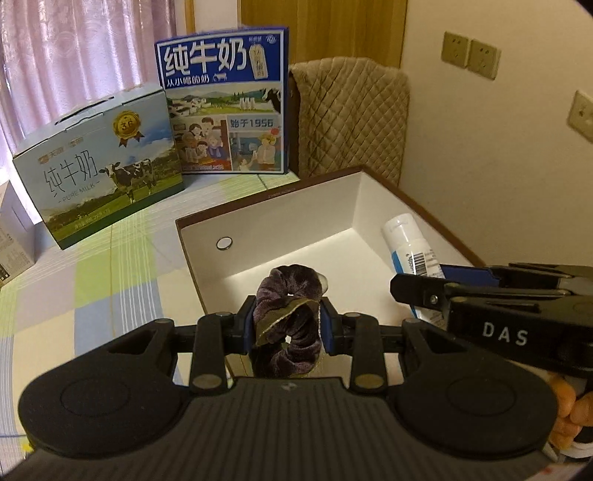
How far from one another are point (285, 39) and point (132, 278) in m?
0.419

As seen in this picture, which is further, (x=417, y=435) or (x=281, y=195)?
(x=281, y=195)

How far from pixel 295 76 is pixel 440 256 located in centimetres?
43.9

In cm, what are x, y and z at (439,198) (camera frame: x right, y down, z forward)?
(46.1, -11.3, 75.7)

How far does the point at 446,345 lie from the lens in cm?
7.6

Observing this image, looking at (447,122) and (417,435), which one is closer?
(417,435)

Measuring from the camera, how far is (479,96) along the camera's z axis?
50.4cm

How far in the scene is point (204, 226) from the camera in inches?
10.99

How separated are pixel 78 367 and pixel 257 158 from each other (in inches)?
18.85

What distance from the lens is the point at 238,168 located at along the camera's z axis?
51.2 centimetres

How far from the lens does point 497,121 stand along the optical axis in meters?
0.491

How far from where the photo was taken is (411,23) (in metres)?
0.553

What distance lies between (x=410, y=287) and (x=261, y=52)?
1.279ft

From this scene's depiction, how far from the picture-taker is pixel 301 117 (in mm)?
557

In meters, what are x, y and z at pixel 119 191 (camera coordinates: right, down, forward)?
(-0.284, -0.074, 0.398)

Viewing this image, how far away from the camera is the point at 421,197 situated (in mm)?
818

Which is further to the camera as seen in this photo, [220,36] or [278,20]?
[278,20]

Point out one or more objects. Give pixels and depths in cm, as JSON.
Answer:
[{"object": "purple velvet scrunchie", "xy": [293, 318], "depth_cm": 13.2}, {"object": "checked tablecloth", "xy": [111, 277], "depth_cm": 34.2}, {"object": "quilted cover", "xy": [352, 114], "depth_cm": 62.9}, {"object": "white bottle", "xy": [407, 240], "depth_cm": 18.0}, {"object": "open white box", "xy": [297, 207], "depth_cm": 32.9}]
